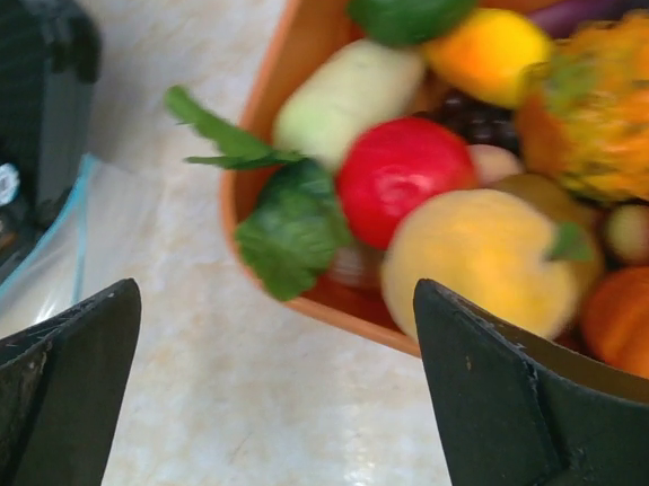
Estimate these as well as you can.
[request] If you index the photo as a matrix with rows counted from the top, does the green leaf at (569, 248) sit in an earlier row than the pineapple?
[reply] no
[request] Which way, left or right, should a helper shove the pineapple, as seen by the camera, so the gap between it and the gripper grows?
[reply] right
